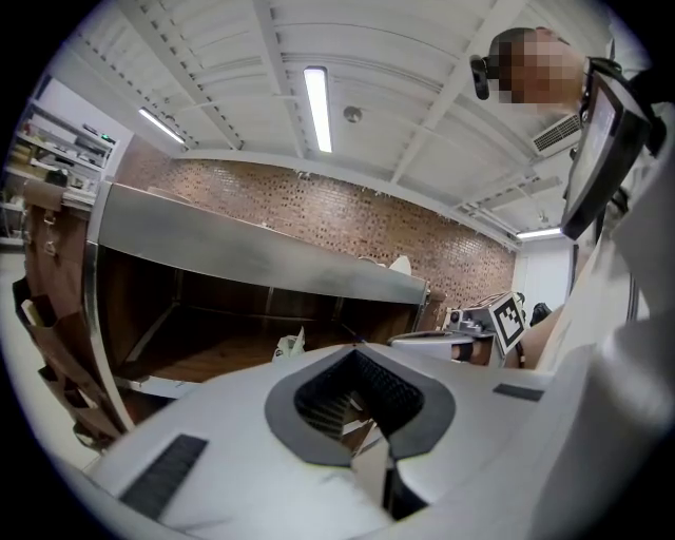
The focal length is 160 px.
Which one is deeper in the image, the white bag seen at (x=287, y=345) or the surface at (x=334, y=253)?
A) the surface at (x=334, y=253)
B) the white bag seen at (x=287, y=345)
B)
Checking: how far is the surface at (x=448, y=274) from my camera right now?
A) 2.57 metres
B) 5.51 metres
A)
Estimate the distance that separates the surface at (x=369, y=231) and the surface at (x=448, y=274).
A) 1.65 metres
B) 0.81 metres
A)
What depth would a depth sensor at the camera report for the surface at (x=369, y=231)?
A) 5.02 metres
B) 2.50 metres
B)
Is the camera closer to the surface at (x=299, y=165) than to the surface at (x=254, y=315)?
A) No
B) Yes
A)
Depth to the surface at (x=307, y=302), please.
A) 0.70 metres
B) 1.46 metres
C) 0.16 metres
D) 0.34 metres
A)
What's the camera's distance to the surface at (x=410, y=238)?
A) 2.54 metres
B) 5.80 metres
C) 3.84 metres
A)
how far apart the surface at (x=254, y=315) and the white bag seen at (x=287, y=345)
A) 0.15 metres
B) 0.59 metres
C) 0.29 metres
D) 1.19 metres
C)
